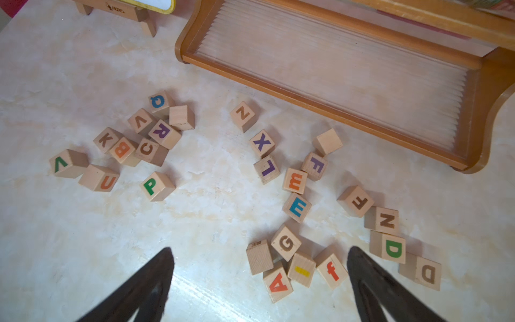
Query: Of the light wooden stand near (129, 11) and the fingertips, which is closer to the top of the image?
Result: The light wooden stand near (129, 11)
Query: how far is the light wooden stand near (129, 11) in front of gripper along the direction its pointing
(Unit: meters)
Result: Around 0.323 m
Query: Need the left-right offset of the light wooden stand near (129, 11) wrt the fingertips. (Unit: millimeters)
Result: Left 229 mm
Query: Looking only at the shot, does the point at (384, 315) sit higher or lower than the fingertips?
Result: Lower
